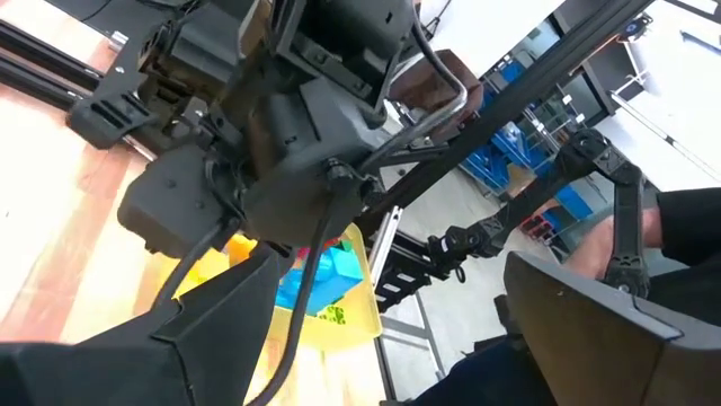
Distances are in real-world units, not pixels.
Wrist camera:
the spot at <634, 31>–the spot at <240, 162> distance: 6.05 metres
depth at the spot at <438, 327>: 2.40 metres
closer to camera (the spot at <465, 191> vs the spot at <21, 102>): the spot at <21, 102>
